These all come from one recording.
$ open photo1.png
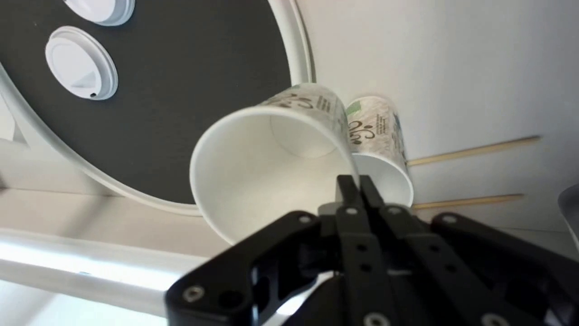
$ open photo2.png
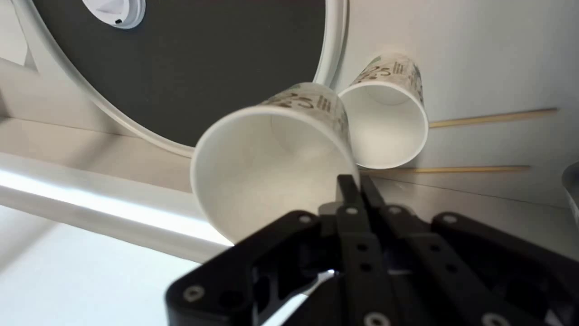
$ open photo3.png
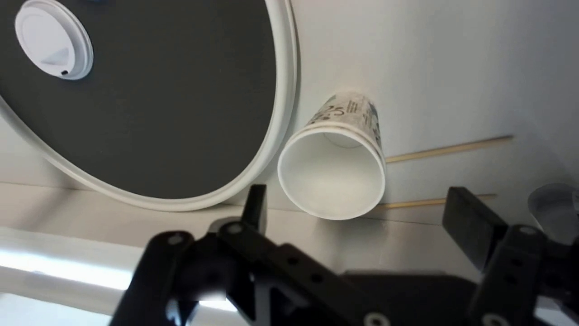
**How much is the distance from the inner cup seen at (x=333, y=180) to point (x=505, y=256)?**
~210 millimeters

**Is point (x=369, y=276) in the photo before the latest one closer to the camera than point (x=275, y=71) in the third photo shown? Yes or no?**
Yes

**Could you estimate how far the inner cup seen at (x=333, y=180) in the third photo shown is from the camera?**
~303 millimeters

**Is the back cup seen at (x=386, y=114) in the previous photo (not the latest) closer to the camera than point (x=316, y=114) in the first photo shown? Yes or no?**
No

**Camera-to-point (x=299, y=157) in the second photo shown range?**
~235 millimeters

